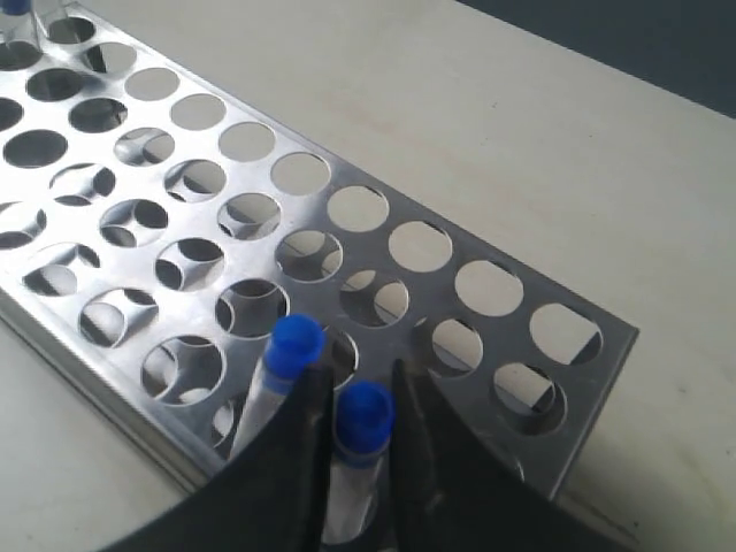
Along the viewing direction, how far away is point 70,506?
8.1 in
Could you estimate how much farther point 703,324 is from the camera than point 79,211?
3.7 in
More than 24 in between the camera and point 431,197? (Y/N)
N
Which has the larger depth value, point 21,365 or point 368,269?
point 21,365
